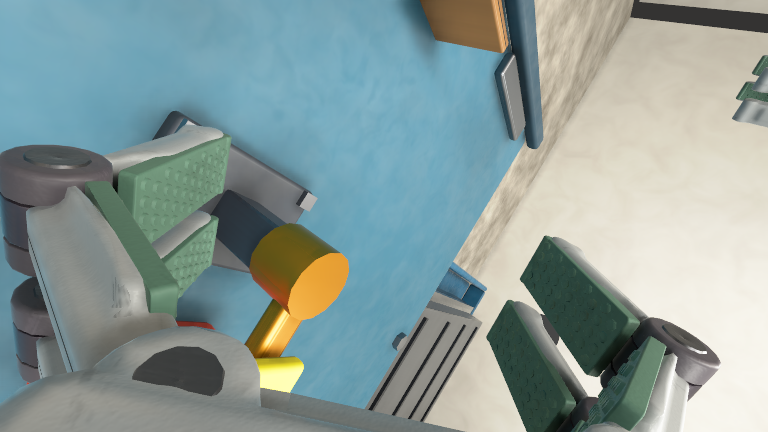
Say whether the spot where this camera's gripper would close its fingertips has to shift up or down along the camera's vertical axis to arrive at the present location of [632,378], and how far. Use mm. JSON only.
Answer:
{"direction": "down", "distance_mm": 17}

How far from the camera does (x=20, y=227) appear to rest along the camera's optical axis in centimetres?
6.1

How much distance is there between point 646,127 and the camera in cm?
409.3

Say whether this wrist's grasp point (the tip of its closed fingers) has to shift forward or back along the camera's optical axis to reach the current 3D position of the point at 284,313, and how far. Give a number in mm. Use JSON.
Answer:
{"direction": "forward", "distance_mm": 96}

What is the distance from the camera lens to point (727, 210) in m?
3.54

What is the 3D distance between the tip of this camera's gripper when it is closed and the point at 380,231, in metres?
0.39

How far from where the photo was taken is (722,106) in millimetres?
3833

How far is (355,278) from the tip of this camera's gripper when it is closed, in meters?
0.40

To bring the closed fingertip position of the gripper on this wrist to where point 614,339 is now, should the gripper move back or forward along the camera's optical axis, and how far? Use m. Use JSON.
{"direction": "back", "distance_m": 0.041}

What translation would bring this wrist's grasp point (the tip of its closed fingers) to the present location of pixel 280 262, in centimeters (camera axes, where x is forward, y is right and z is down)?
(9.2, -6.2, 1.7)

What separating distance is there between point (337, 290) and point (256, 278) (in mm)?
56

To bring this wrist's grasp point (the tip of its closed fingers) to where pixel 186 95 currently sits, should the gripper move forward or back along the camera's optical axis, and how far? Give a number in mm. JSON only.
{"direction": "forward", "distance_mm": 114}

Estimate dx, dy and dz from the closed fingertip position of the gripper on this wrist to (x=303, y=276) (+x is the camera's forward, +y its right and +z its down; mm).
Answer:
(85, -46, 25)

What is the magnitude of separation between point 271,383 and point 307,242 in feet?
0.30

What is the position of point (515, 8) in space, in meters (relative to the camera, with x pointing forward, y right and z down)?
(0.490, 0.185, -0.292)

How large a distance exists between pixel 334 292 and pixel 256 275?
0.05 m

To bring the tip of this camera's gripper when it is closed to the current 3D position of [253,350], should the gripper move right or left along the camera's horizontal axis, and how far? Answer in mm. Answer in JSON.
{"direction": "left", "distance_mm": 81}

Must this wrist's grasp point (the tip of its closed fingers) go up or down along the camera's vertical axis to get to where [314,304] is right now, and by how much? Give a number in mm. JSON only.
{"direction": "down", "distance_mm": 48}

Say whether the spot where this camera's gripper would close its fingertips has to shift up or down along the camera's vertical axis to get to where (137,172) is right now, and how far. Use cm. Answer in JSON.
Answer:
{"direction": "up", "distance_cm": 2.1}

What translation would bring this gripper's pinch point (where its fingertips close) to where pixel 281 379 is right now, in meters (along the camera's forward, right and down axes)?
(0.098, -0.064, 0.094)
